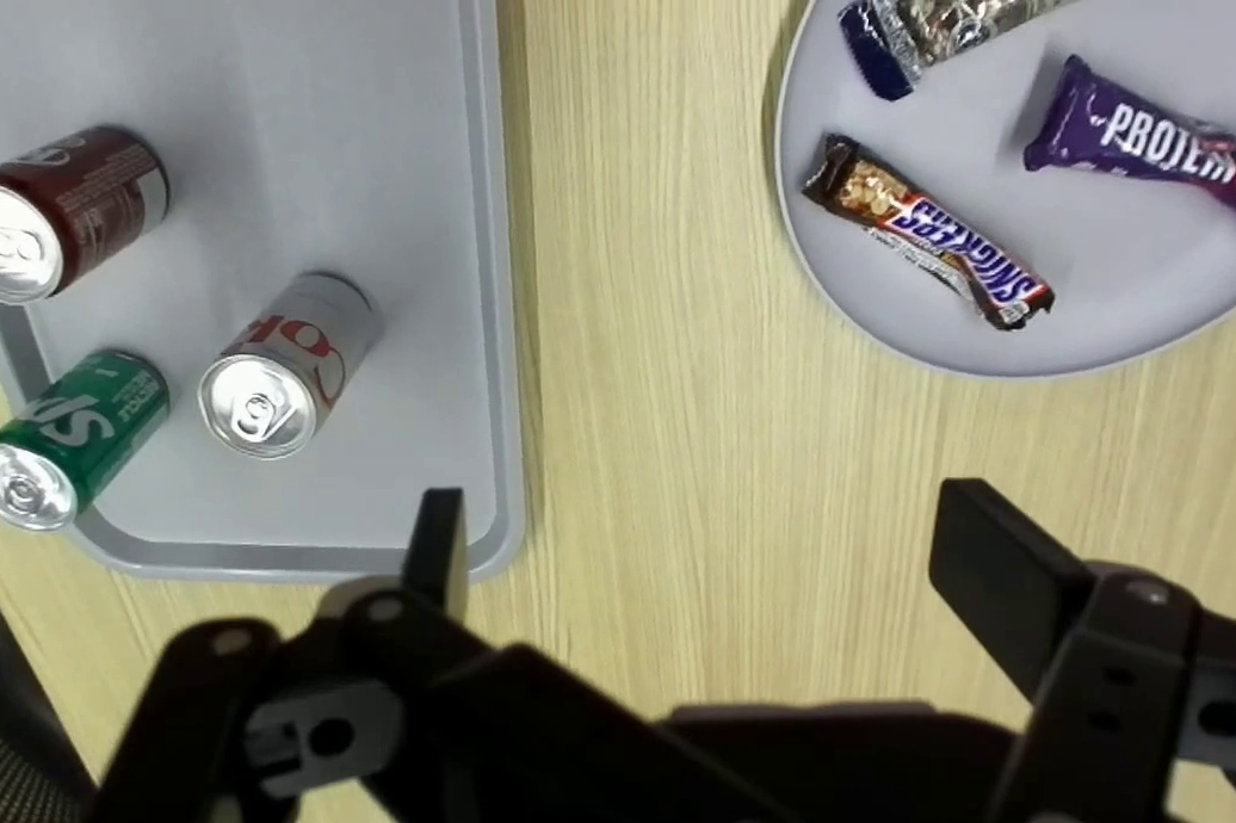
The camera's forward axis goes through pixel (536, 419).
Hey, could you tell me where the purple protein bar sits relative to the gripper camera? Give me x, y, z in centimetres, with the axes defined as x right, y down, z forward.
Answer:
(26.8, -11.7, 37.4)
